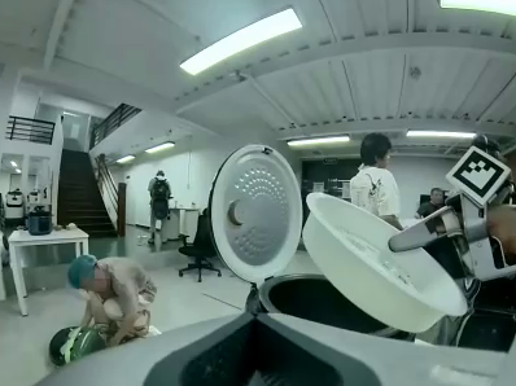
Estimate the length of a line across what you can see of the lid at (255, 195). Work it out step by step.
True size ≈ 25.8 cm
Edge pixels: (255, 144), (255, 283)
Size in the image = 283 − 144 = 139 px
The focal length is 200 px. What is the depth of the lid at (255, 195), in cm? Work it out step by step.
Depth = focal length × true size ÷ size in the image = 200 × 25.8 ÷ 139 = 37.1 cm
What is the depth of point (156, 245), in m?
3.789
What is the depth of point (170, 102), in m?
2.891
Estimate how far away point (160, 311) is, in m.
1.811
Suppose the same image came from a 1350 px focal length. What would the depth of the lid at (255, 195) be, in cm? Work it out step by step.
Depth = focal length × true size ÷ size in the image = 1350 × 25.8 ÷ 139 = 250.6 cm
